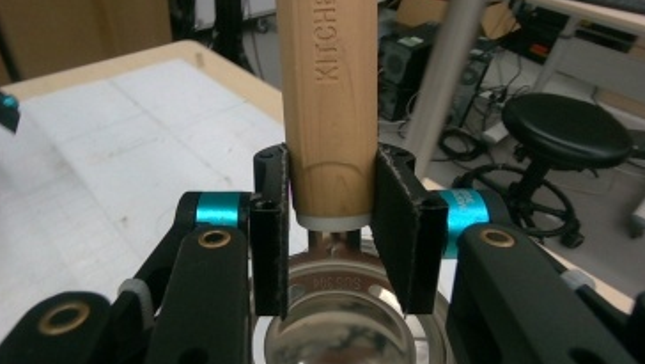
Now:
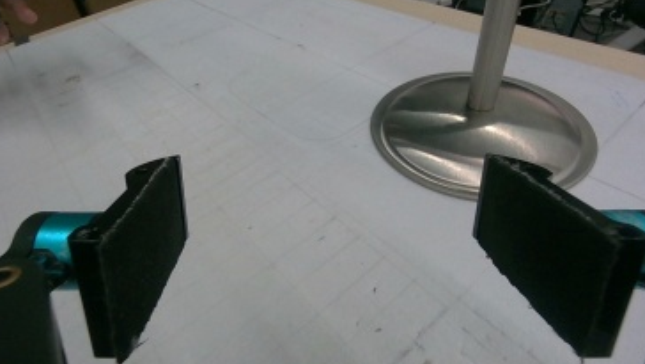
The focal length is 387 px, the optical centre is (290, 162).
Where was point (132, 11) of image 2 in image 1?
[59, 97]
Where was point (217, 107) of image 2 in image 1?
[143, 253]
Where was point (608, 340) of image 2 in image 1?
on the gripper
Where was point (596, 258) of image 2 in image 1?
on the gripper
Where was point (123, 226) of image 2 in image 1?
on the gripper
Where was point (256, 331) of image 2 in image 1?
out of view
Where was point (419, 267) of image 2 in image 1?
out of view
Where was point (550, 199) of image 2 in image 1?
on the gripper
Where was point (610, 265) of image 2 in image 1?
on the gripper
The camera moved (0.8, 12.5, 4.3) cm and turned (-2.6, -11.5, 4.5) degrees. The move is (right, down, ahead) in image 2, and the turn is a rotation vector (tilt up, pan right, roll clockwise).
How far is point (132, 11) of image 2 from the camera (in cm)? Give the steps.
Same point in image 1: (59, 97)
Lens distortion: small
Corrected for the turn = (59, 97) rotated by (2.6, 11.5, -4.5) degrees = (148, 100)
Parallax in y = 100 - 11 = 89 px
Pixels from centre = 100 - 162 = -62 px
Depth = (focal length × move down - pixels from centre × move ahead) / parallax = (387 × 12.5 - (-62) × 4.3) / 89 = (4837.5 - (-266.6)) / 89 = 5104.1 / 89 = 57.3 cm
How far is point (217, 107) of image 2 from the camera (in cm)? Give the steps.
Same point in image 1: (143, 253)
Lens distortion: small
Corrected for the turn = (143, 253) rotated by (2.6, 11.5, -4.5) degrees = (234, 238)
Parallax in y = 238 - 107 = 131 px
Pixels from centre = 238 - 162 = 76 px
Depth = (focal length × move down - pixels from centre × move ahead) / parallax = (387 × 12.5 - 76 × 4.3) / 131 = (4837.5 - 326.8) / 131 = 4510.7 / 131 = 34.4 cm
